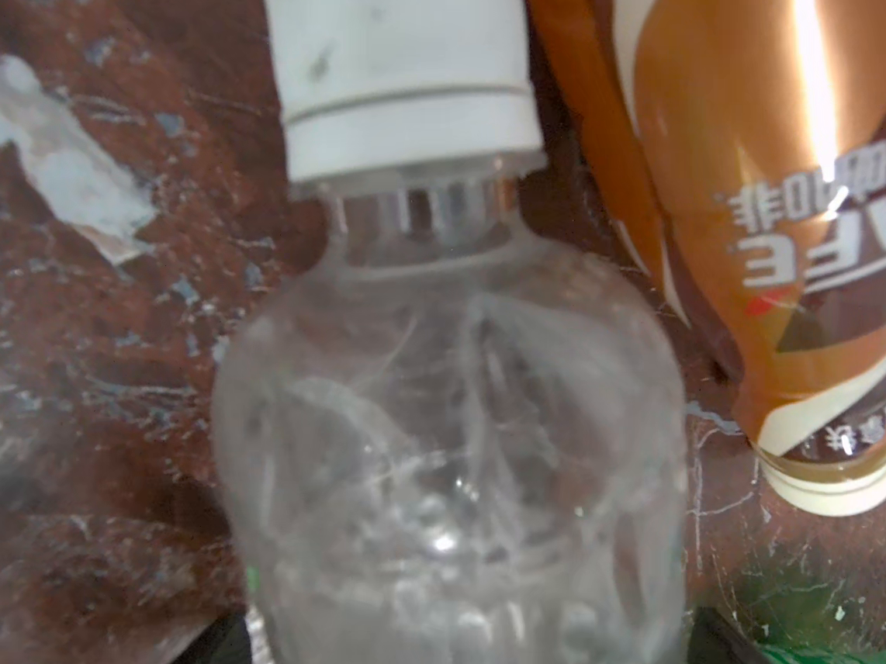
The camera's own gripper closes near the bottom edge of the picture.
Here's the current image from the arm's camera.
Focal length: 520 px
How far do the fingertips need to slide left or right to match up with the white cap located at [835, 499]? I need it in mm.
Right 93 mm
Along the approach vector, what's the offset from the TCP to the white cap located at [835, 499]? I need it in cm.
3.8 cm
